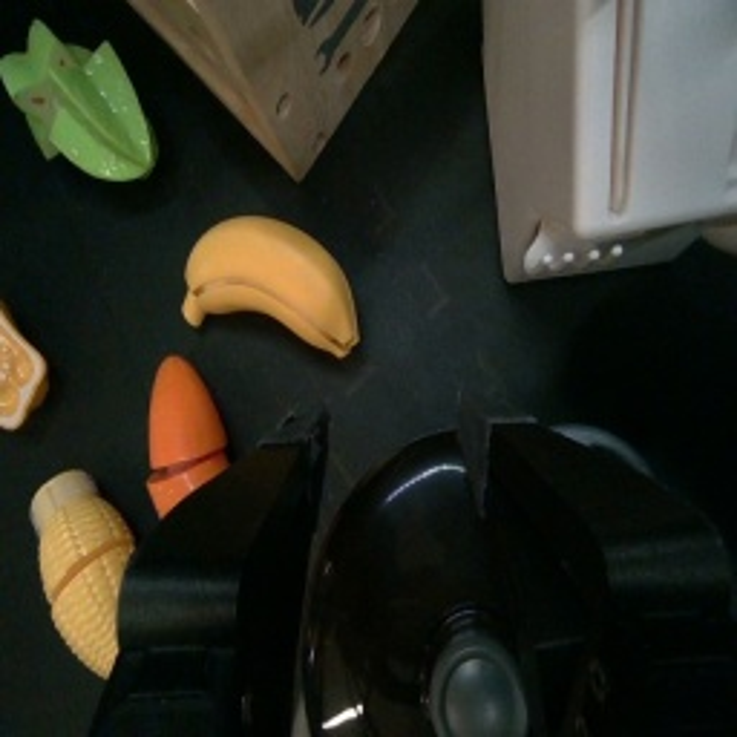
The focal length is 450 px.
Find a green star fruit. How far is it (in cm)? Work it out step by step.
Location: (76, 105)
Edge pixels: (29, 129), (127, 80)
Size in pixels = sqrt((127 - 29)^2 + (129 - 80)^2) = 110 px
Real size ≈ 5.6 cm
Depth = focal length * real size / size in pixels = 450 * 5.6 / 110 = 22.9 cm
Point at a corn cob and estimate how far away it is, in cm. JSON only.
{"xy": [82, 565], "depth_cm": 19.2}
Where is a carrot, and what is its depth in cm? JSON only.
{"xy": [179, 421], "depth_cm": 19.8}
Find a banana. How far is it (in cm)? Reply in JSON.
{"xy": [274, 283], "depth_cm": 19.6}
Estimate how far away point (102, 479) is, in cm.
23.0
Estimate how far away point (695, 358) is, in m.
0.186
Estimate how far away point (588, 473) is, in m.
0.090
